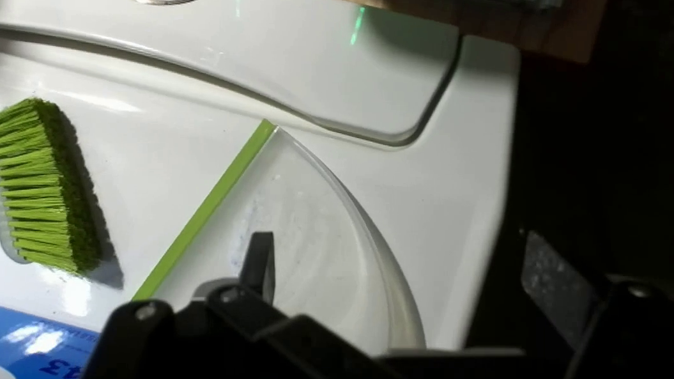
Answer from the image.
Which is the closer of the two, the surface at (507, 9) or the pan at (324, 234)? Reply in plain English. Between the pan at (324, 234) and the surface at (507, 9), the nearer to the camera turns out to be the pan at (324, 234).
